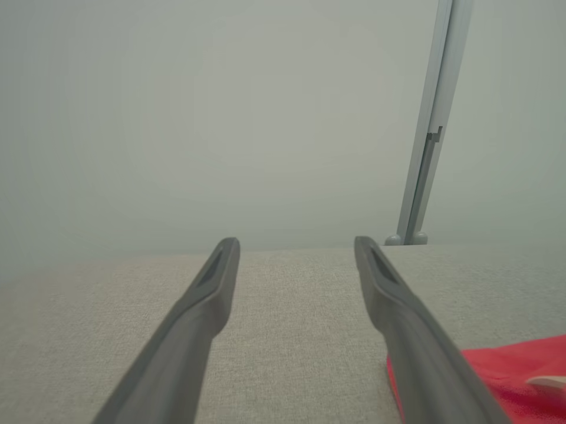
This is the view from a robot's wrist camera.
Q: I'd like the distance from the camera to the pale backdrop seen at 160,117. In millimetres, please. Format: JSON
A: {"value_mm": 560}
Q: Camera distance of pixel 33,284 (millimetres)? Format: JSON
A: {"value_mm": 338}
Q: Has pixel 537,215 got more than 2000 mm of space between it and the camera? Format: JSON
A: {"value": false}
Q: Work out which of pixel 105,340 and pixel 322,15 is closer to the camera. Format: JSON
A: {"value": "pixel 105,340"}
Q: From the camera's point of view, is pixel 21,380 more than 400 mm away? Format: JSON
A: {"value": false}
Q: Report the depth value at pixel 321,301. In millimetres, please. Format: JSON
A: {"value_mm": 283}
